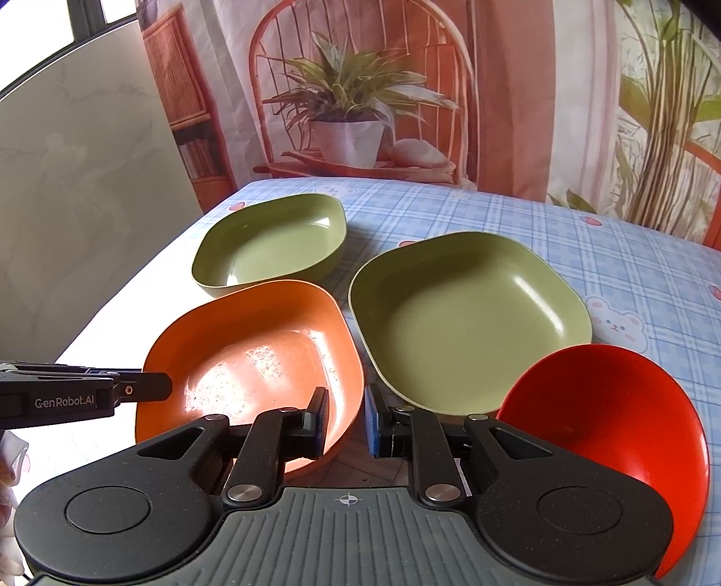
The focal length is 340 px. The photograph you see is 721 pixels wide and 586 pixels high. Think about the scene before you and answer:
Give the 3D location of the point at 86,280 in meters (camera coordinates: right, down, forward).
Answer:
(-0.785, -0.103, 0.787)

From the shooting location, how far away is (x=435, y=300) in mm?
251

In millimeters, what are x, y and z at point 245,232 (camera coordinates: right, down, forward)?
(-115, -93, 362)

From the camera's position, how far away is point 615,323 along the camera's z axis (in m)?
0.211

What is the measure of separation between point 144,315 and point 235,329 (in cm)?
15.5

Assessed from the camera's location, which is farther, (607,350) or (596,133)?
(596,133)

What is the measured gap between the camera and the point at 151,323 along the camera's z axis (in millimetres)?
284

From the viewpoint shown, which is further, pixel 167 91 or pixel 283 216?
pixel 167 91

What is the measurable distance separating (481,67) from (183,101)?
26.15 inches

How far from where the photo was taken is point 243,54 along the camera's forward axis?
478 mm

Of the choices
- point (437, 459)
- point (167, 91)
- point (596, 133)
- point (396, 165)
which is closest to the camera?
point (437, 459)

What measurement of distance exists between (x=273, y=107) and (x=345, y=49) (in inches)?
7.82

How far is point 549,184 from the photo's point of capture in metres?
0.418

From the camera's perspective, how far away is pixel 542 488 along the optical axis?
52mm

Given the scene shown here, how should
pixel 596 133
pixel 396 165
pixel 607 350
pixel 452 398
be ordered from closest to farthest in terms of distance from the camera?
pixel 607 350
pixel 452 398
pixel 596 133
pixel 396 165

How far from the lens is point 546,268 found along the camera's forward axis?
0.715ft

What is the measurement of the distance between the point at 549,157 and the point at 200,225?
0.515 meters

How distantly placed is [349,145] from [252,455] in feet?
1.900

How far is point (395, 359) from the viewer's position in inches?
8.65

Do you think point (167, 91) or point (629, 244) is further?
point (167, 91)

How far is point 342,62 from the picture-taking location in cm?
43.0

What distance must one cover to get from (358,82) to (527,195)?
32.1 centimetres

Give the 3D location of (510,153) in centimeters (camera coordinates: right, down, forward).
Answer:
(24.1, -23.8, 41.6)
